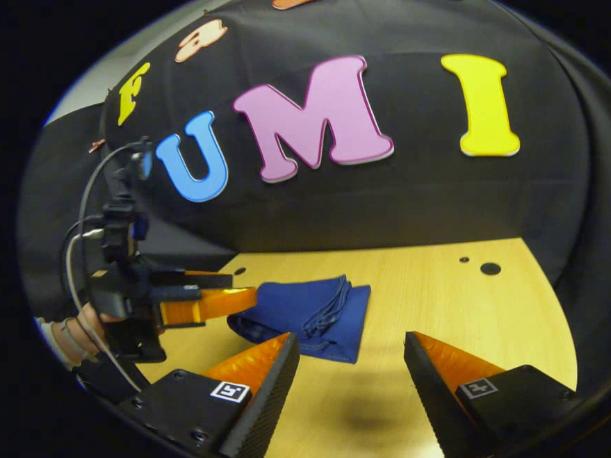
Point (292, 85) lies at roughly 444 millimeters from the camera.
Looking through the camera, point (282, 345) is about 132 millimeters away.
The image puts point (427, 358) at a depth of 92 millimeters.
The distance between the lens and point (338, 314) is 440 millimeters.
